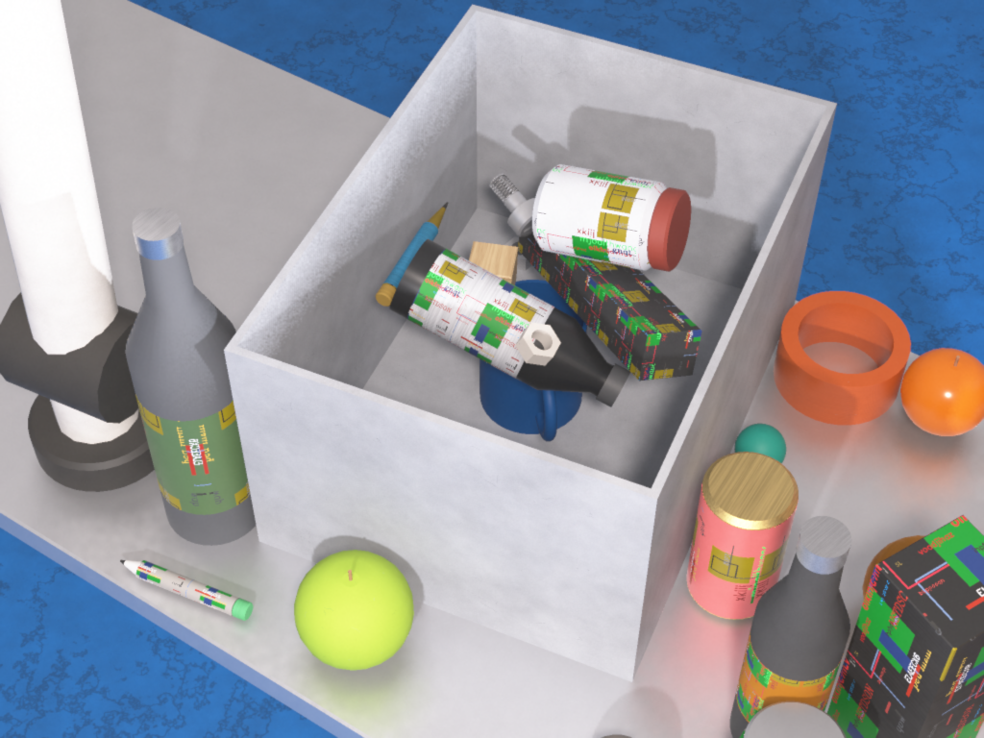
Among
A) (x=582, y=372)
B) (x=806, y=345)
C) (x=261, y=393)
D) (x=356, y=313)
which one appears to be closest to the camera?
(x=261, y=393)

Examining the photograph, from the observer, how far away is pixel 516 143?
138.7 centimetres

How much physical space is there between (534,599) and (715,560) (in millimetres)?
129

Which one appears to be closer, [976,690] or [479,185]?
[976,690]

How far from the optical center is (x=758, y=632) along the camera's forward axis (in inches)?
40.31

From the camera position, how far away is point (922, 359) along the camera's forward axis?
1281mm

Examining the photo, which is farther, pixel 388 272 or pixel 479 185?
pixel 479 185

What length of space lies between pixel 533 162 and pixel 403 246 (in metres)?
0.156

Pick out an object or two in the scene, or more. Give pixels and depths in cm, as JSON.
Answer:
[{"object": "bottle", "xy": [186, 391], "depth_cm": 109.4}, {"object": "nut", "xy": [532, 351], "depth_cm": 114.4}]

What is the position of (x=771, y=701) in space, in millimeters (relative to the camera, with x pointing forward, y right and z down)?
(1055, 180, 214)

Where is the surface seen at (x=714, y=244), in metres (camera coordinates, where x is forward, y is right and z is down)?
(1.377, 0.188, -0.105)

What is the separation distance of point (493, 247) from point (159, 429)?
295 millimetres

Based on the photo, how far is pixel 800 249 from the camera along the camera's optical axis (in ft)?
4.297

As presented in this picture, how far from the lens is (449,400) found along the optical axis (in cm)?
132.0

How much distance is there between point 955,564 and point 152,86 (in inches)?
36.63

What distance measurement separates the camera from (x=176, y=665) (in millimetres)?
1950

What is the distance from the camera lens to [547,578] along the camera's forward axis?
110.5cm

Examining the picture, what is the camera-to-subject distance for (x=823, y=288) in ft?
7.723
